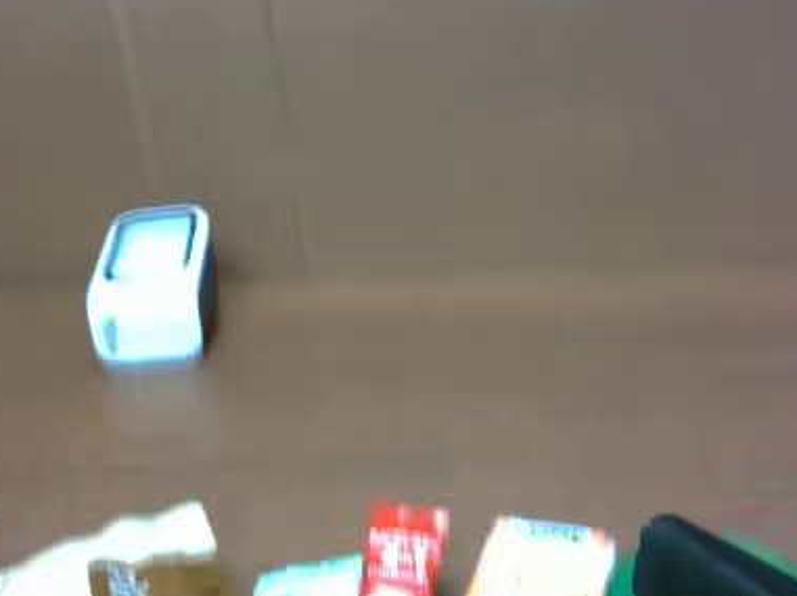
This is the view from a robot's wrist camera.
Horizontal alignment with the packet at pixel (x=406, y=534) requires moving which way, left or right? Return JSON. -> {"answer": "right"}
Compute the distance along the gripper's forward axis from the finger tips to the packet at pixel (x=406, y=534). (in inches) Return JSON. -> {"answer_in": 5.9}
